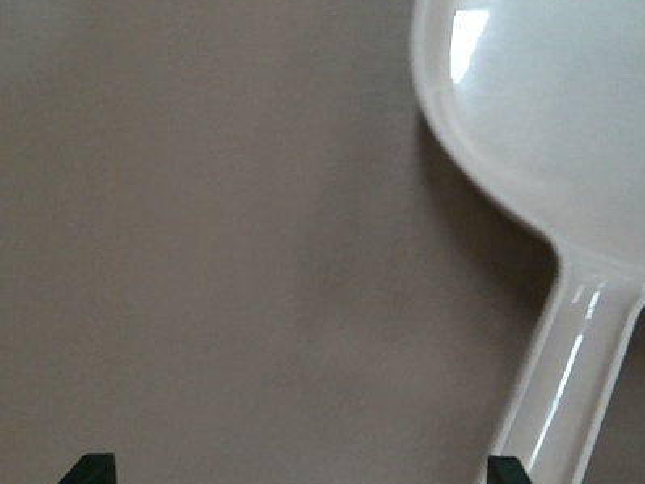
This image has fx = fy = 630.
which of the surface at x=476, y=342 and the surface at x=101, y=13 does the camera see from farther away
the surface at x=101, y=13
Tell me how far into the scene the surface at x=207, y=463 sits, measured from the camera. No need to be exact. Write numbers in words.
thirty-one centimetres
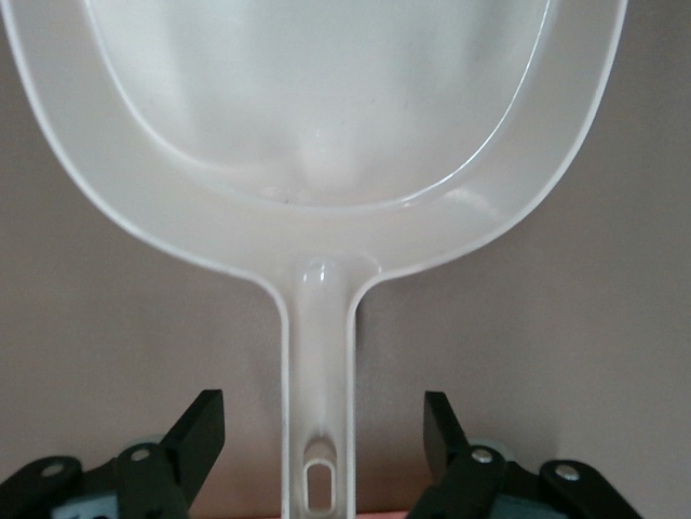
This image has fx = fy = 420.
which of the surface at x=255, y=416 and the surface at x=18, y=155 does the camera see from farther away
the surface at x=255, y=416
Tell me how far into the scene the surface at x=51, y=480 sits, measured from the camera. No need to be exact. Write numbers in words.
ten centimetres
